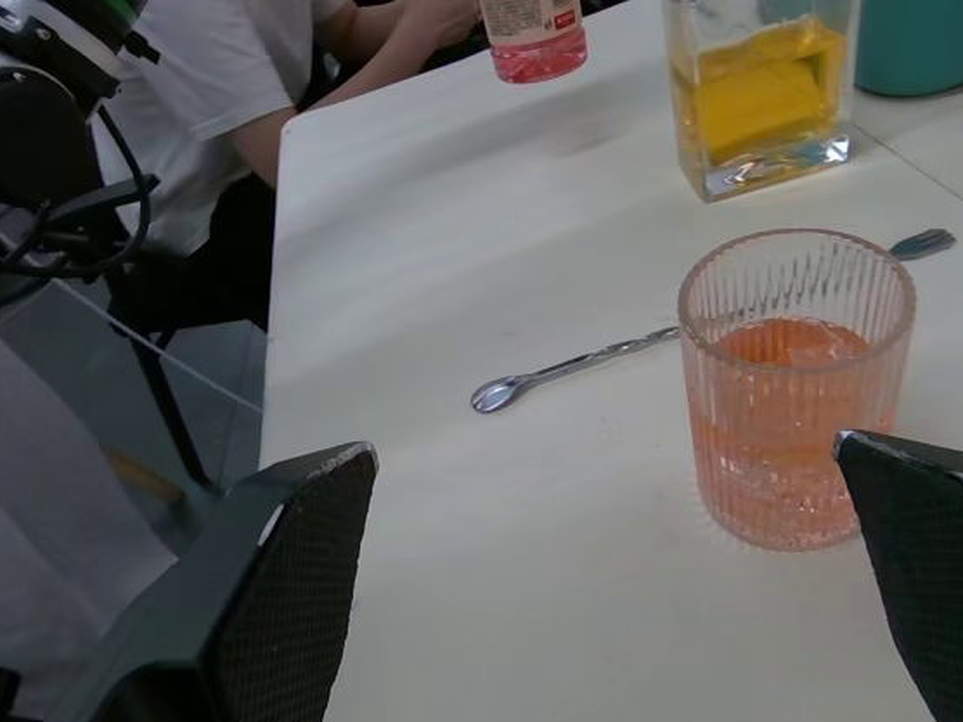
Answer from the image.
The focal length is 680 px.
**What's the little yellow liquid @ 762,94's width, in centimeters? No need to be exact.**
Looks like 6 cm.

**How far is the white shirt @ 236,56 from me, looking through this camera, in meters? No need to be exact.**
0.85 m or so.

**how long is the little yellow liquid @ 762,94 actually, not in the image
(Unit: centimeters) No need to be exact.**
I'd guess 9 cm.

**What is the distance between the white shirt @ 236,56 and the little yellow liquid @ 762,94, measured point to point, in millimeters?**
Somewhere around 741 mm.

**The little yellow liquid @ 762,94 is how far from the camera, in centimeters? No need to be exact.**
It's about 38 cm away.

